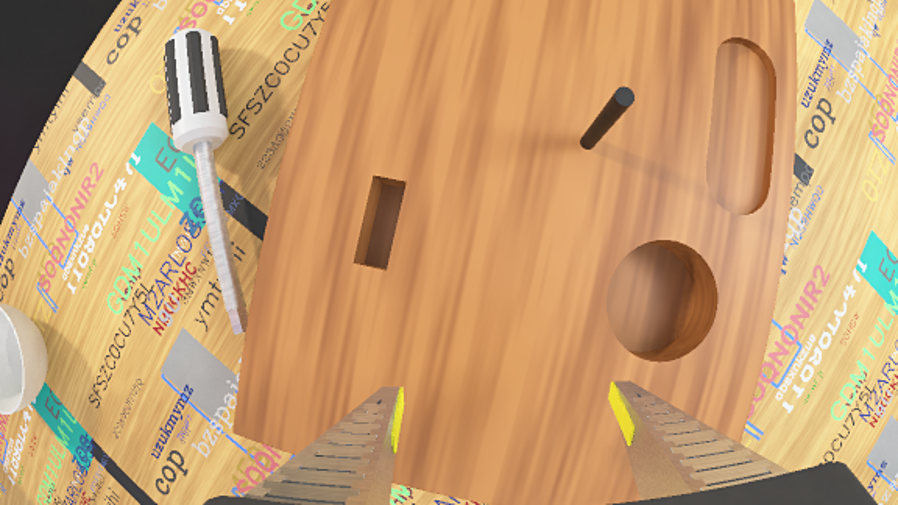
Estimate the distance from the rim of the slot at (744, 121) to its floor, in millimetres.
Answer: 5
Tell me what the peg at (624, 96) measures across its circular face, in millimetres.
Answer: 5
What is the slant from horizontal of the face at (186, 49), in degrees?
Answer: 9
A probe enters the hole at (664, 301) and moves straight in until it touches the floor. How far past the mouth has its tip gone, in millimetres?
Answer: 20
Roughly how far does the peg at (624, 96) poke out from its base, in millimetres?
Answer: 42
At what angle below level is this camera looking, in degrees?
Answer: 86
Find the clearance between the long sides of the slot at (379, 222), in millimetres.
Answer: 11
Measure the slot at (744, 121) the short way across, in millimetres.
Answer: 26
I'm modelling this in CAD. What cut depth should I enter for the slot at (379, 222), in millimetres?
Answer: 15
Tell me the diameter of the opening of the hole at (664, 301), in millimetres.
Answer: 39
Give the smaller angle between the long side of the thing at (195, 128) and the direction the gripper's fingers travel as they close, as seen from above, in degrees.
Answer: 74
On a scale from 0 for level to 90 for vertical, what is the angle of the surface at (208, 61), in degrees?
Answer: 68
